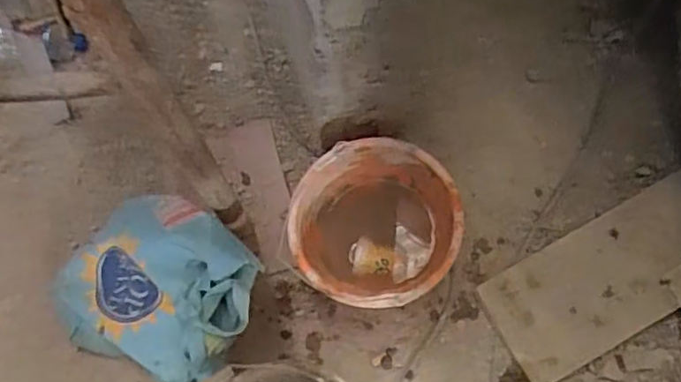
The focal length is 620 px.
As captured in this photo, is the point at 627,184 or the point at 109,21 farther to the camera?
the point at 627,184

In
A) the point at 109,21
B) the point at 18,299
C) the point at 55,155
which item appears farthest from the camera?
the point at 55,155

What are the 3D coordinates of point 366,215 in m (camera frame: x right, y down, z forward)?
(0.047, 0.043, 1.078)

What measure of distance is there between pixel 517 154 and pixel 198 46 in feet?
2.066

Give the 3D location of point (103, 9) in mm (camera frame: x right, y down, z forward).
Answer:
(-191, -148, 527)

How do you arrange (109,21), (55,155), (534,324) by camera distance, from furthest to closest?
(55,155) → (534,324) → (109,21)

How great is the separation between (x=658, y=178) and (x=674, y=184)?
4.4cm

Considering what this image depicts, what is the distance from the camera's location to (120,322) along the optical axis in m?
0.974

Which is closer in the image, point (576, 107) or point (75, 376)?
point (75, 376)

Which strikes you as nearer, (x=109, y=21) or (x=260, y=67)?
(x=109, y=21)

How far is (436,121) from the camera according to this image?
45.89 inches

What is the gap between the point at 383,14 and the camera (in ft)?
2.559

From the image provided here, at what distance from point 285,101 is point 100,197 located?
365 mm

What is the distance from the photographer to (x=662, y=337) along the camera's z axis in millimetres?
975

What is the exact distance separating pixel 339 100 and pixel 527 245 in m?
0.421

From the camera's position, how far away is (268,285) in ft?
3.368

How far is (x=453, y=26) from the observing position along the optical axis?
1242mm

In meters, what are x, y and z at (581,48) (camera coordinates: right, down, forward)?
(0.472, -0.280, 1.187)

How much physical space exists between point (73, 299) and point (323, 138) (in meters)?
0.462

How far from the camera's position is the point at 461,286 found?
1.020m

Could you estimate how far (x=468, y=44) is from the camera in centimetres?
127.1

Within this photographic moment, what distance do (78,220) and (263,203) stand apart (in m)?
0.319

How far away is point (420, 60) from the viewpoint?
1118 millimetres
